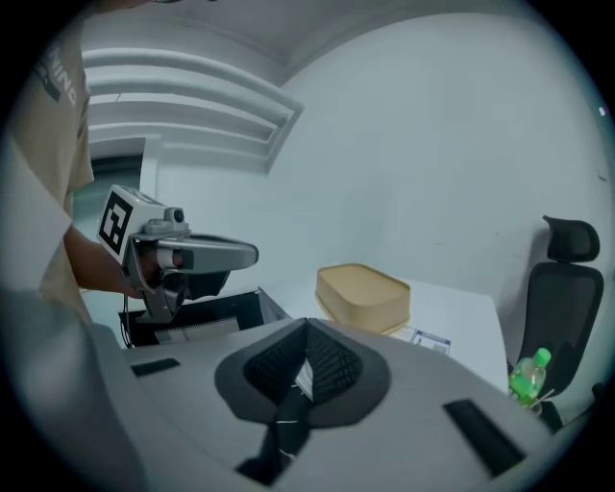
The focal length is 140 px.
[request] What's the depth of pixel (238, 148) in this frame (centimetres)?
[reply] 109.8 centimetres
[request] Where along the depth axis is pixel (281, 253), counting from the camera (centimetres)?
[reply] 135.1 centimetres
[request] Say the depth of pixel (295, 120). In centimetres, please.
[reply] 98.5 centimetres
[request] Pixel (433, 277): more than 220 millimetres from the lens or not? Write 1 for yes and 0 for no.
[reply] 1
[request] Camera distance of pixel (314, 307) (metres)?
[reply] 0.227 metres
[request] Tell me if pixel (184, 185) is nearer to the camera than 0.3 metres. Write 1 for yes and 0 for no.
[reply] 0
